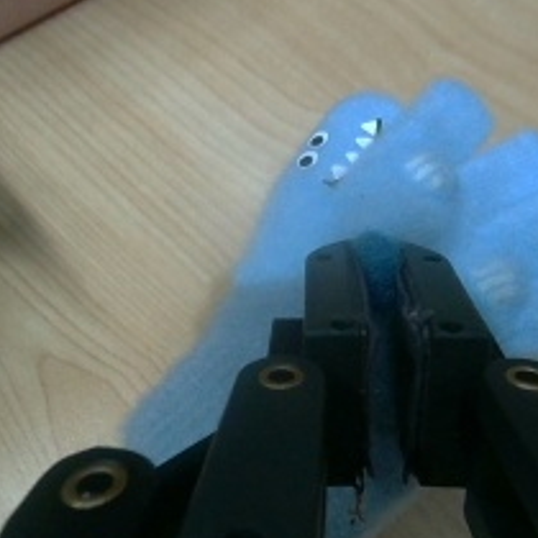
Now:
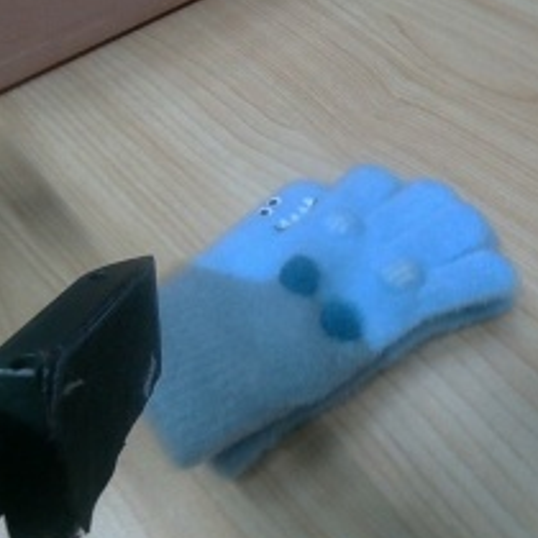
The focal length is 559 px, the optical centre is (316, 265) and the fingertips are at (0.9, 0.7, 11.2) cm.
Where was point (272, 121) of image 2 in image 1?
[293, 103]
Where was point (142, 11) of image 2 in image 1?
out of view
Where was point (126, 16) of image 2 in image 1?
out of view
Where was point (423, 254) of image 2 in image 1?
[530, 257]
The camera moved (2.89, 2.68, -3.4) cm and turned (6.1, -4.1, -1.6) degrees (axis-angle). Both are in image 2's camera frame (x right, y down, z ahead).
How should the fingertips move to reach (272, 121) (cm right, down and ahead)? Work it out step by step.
Match in image 1: (293, 103)
Lens distortion: small
Corrected for the turn = (293, 103) rotated by (-6.1, 4.1, 1.6) degrees = (337, 166)
Shift in x = 337 - 272 = 65 px
Pixels from centre = 337 - 316 = 21 px
Depth = (focal length * move right - pixels from centre * move ahead) / shift = (559 * 2.89 - 21 * (-3.4)) / 65 = (1615.51 - (-71.4)) / 65 = 1686.91 / 65 = 26.0 cm
Right of the camera = (x - centre x) * depth / focal length = (272 - 316) * 26.0 / 559 = -2.0 cm
Down from the camera = (y - centre y) * depth / focal length = (121 - 265) * 26.0 / 559 = -6.7 cm
From the fingertips = (right, down, depth) - fingertips = (-2.0, -6.7, 26.0) - (0.9, 0.7, 11.2) = (-2.9, -7.4, 14.8) cm
Between the fingers? no
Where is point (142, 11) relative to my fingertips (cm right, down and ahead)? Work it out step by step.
Match in image 1: out of view, so can't triangulate
Depth ~ 30.0 cm
Right of the camera ~ -9.4 cm
Down from the camera ~ -13.8 cm
From the fingertips = (right, down, depth) - fingertips = (-9.4, -13.8, 30.0) - (0.9, 0.7, 11.2) = (-10.3, -14.5, 18.8) cm
Between the fingers? no
